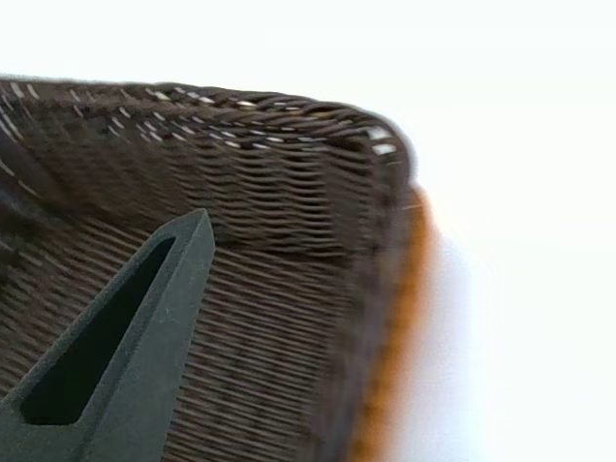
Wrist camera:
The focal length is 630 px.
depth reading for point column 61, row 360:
9.1 cm
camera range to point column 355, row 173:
30.6 cm
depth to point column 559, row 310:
31.7 cm
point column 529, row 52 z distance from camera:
37.6 cm
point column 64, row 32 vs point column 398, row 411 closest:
point column 398, row 411
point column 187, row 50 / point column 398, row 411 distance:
31.2 cm
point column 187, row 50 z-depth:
49.1 cm
